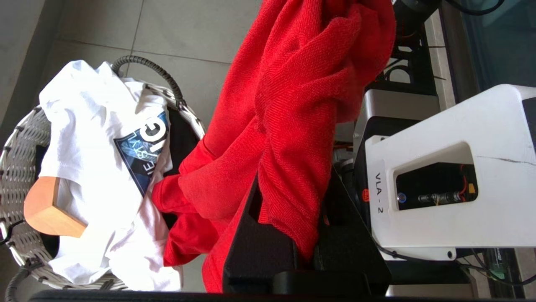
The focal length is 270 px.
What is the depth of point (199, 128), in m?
0.532
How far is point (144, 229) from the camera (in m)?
0.461
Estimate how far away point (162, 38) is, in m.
0.950
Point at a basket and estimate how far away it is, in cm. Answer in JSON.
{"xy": [30, 134], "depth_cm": 48.7}
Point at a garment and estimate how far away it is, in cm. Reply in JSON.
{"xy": [106, 155], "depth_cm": 47.2}
